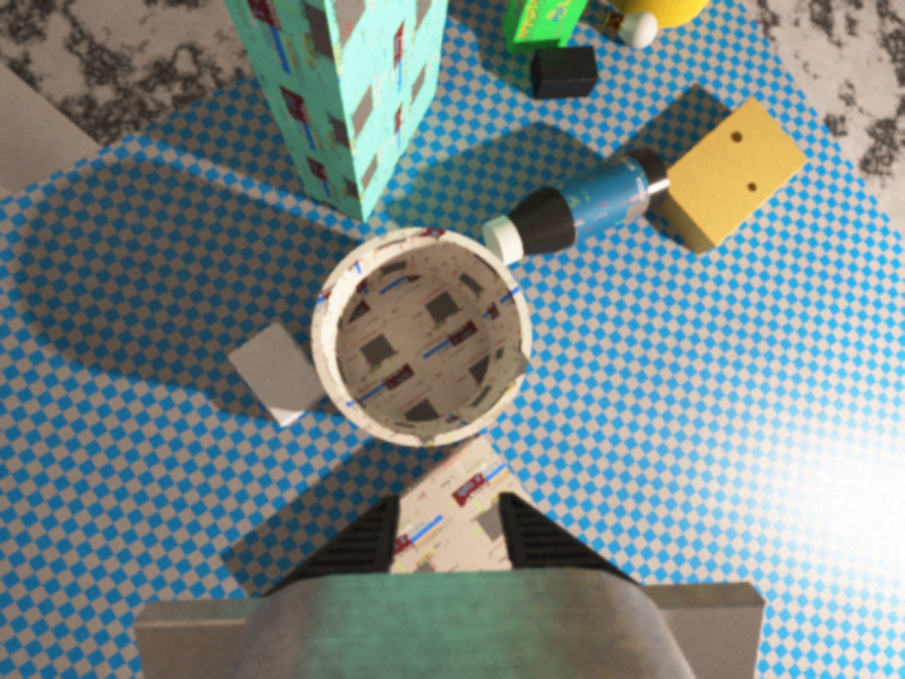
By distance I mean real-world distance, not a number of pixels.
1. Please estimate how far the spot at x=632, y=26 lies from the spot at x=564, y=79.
around 70 mm
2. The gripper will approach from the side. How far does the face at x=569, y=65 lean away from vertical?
around 90°
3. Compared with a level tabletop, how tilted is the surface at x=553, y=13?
around 90°
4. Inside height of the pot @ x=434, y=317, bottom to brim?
around 74 mm
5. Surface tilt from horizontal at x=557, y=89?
around 90°
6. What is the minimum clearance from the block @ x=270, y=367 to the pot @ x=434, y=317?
around 7 mm
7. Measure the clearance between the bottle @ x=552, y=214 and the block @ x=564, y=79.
around 55 mm
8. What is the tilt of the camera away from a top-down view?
around 9°
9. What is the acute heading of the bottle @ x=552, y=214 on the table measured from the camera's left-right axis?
around 26°
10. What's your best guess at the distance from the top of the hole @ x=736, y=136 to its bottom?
around 6 mm
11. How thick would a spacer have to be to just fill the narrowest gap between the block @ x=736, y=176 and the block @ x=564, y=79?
around 78 mm
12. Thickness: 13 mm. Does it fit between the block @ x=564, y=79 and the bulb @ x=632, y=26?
yes
